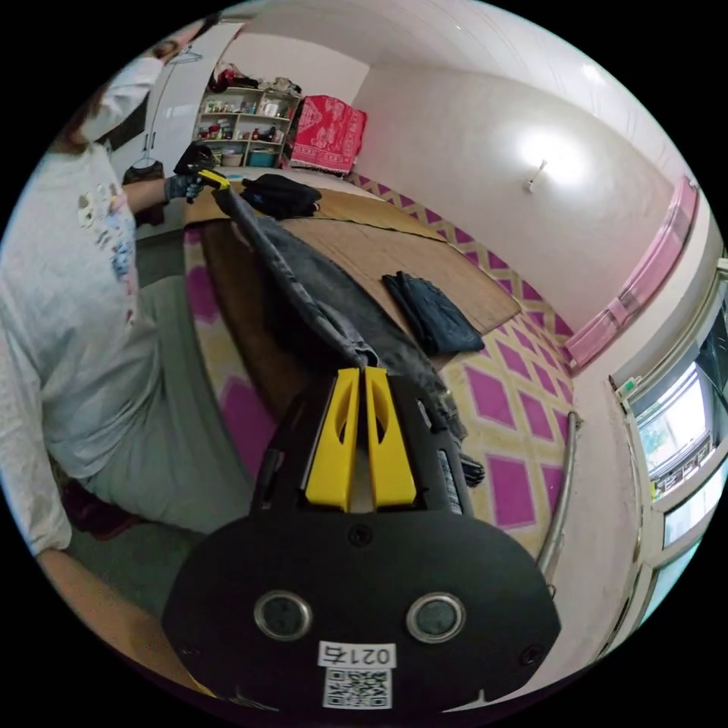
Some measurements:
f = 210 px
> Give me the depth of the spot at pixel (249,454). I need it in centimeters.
29.2 centimeters
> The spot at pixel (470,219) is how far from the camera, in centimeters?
168.6 centimeters
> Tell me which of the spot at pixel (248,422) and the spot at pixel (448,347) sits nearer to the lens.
the spot at pixel (248,422)
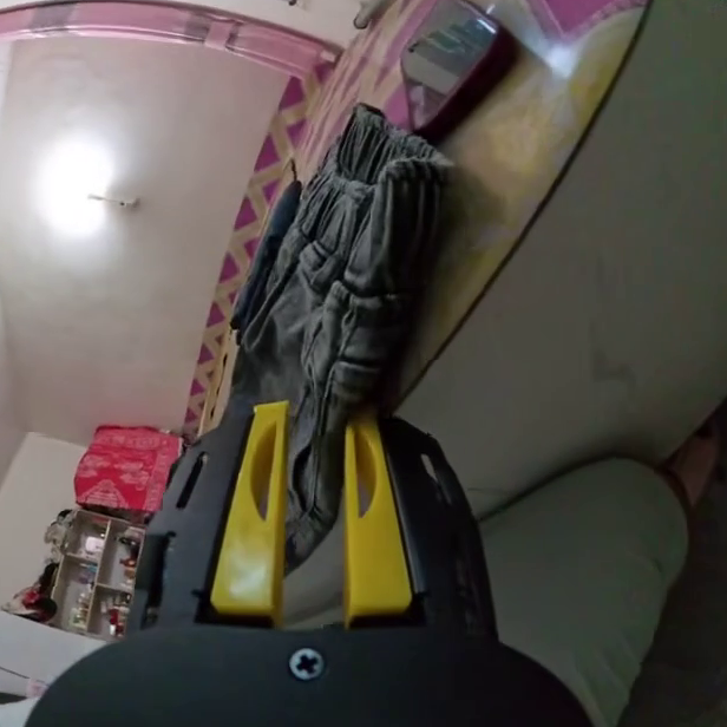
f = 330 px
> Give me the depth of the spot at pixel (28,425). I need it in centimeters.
283.2 centimeters
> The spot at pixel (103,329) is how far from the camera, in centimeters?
239.3 centimeters
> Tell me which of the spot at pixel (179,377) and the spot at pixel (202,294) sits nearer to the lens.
the spot at pixel (202,294)
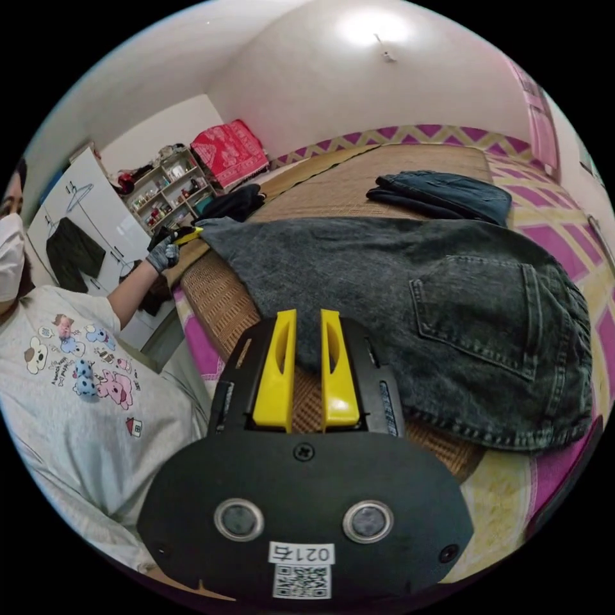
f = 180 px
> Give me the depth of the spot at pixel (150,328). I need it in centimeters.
217.3 centimeters
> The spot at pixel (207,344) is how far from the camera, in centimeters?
36.4 centimeters
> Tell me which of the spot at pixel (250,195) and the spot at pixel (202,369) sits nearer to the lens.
the spot at pixel (202,369)
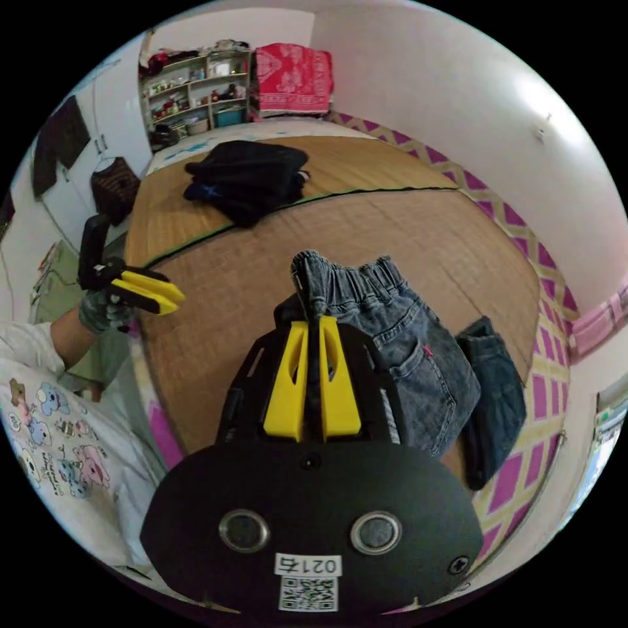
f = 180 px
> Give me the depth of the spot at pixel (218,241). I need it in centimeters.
41.9 centimeters
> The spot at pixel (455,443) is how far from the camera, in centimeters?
26.6 centimeters
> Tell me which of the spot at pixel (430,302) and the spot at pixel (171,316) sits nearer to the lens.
the spot at pixel (171,316)
